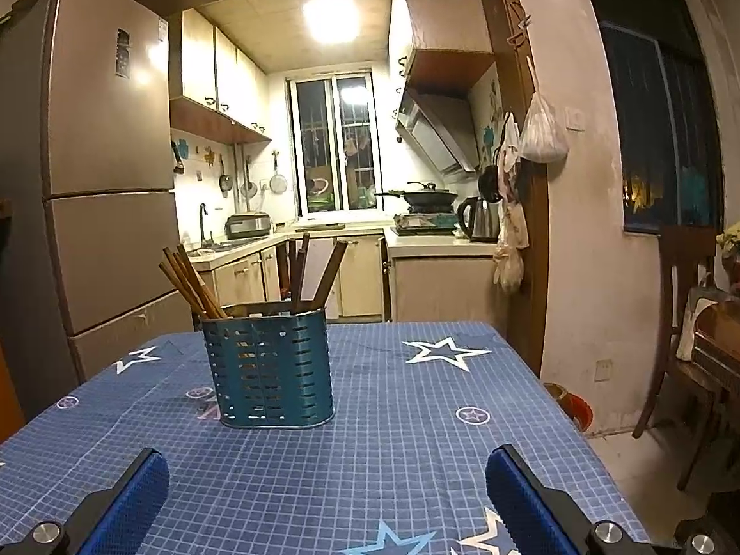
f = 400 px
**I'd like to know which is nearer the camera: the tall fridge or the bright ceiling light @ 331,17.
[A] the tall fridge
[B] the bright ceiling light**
[A]

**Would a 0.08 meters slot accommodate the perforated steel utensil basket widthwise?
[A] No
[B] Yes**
[A]

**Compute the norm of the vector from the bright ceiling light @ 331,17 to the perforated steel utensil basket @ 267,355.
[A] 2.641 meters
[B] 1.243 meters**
[A]

